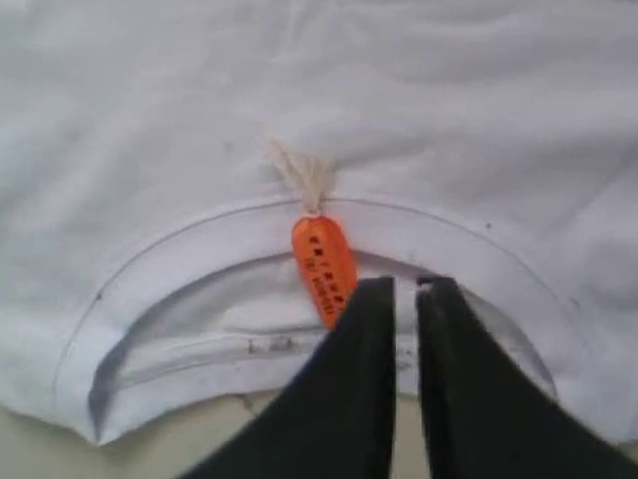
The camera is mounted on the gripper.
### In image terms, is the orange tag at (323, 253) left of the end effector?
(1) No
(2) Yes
2

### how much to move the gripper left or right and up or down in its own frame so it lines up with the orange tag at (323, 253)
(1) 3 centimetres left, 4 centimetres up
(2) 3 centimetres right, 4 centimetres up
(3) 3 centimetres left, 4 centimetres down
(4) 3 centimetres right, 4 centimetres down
3

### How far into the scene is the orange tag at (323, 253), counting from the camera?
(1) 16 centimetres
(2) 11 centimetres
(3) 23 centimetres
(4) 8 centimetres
3

